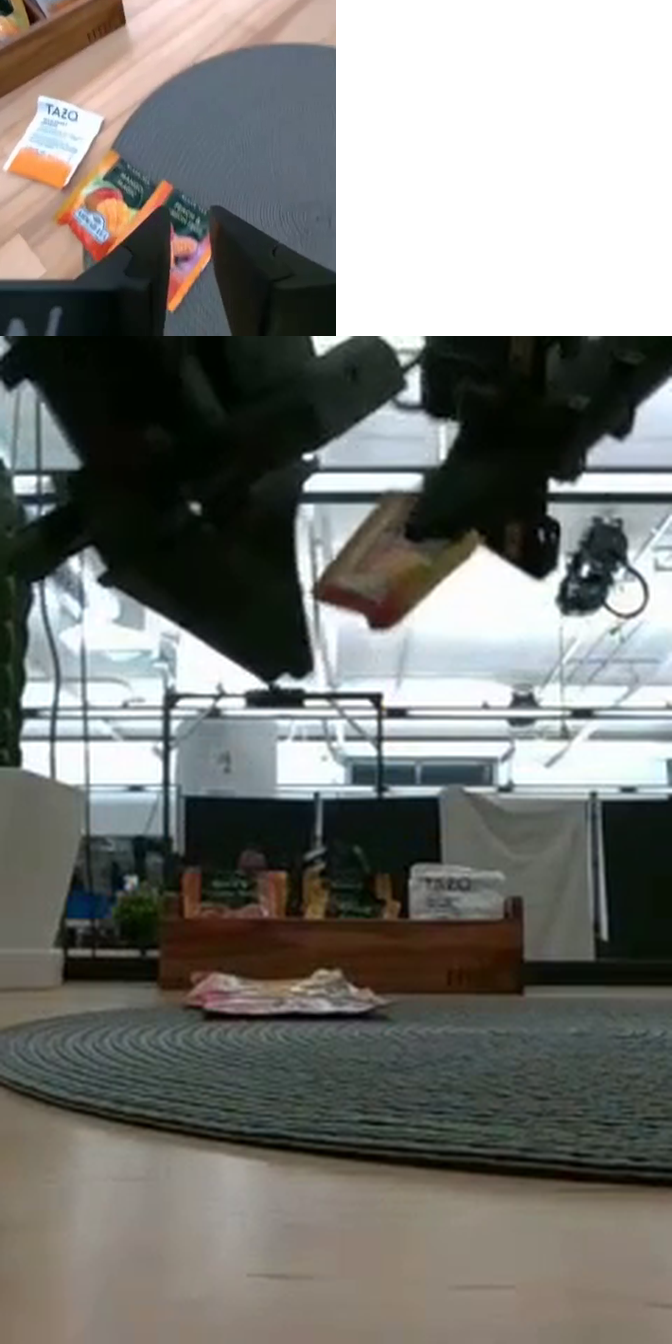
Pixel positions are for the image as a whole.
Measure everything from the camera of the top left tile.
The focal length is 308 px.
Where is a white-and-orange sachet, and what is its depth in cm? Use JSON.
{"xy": [52, 141], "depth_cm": 28.2}
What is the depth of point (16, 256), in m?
0.24
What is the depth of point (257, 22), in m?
0.34
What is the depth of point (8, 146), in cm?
28.7
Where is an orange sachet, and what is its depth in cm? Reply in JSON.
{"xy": [112, 203], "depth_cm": 25.1}
